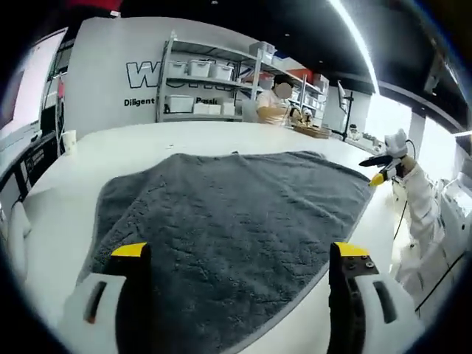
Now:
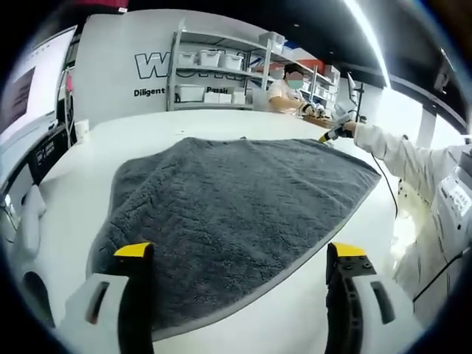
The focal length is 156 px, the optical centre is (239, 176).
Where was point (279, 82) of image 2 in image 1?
[268, 93]
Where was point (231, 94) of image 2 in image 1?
[221, 104]
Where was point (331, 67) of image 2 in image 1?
[320, 76]
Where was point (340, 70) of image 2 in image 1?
[329, 78]
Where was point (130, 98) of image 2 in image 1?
[120, 108]
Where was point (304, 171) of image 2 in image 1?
[300, 188]
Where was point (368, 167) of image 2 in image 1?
[363, 178]
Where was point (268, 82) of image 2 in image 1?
[258, 93]
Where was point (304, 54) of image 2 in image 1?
[294, 64]
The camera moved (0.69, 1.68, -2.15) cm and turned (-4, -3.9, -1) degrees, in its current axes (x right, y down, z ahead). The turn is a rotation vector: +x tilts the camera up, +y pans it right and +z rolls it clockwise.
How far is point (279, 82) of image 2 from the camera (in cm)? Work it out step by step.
Match in image 1: (268, 93)
Lens distortion: too large to triangulate
Depth ~ 141.8 cm
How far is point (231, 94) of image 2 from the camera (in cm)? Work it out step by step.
Match in image 1: (221, 104)
Lens distortion: too large to triangulate
Depth ~ 251.4 cm
